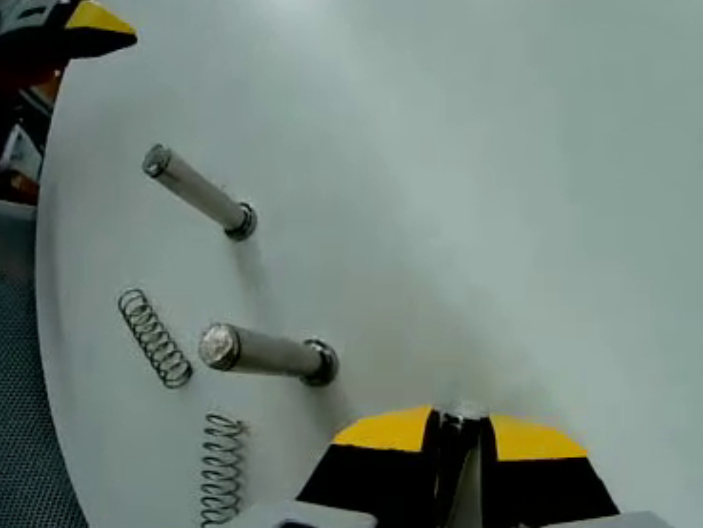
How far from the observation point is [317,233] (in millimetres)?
163

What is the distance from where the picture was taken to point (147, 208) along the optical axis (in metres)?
0.207

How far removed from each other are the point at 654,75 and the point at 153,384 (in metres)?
0.276

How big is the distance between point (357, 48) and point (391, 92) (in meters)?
0.041

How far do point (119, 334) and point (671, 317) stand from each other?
0.251m

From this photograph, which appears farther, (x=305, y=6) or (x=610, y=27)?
(x=305, y=6)

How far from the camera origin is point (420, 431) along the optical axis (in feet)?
0.315

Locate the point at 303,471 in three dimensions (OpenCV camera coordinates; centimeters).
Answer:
(-2.2, 7.8, 13.9)

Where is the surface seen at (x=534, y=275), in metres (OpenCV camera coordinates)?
(0.062, 0.005, 0.129)

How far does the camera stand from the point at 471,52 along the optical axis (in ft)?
0.541

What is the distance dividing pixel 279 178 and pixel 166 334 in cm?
9.1

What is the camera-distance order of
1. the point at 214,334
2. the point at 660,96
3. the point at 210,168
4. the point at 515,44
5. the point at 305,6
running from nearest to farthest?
the point at 214,334 → the point at 660,96 → the point at 515,44 → the point at 210,168 → the point at 305,6

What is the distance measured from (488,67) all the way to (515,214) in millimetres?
74

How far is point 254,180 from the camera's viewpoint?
0.602 feet

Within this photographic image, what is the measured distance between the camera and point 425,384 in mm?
133

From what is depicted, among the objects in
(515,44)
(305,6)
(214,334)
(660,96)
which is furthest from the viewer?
(305,6)

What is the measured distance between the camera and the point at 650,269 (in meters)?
0.113

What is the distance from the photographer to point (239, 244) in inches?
6.92

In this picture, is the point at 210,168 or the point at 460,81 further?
the point at 210,168

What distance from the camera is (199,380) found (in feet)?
0.541

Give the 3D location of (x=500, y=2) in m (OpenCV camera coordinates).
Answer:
(0.071, -0.137, 0.169)

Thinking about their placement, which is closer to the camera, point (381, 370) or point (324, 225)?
point (381, 370)
